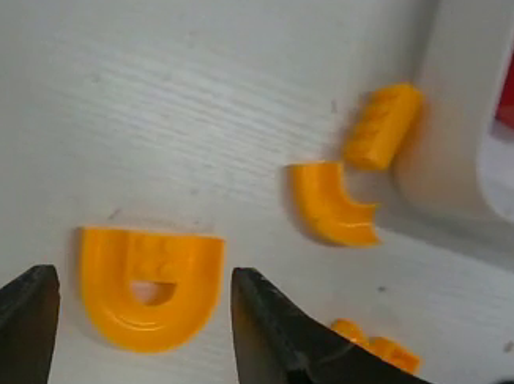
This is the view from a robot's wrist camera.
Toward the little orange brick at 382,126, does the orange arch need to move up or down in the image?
Up.
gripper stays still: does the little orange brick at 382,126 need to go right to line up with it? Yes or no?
No.
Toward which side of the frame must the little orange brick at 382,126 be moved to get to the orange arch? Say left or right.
Left.
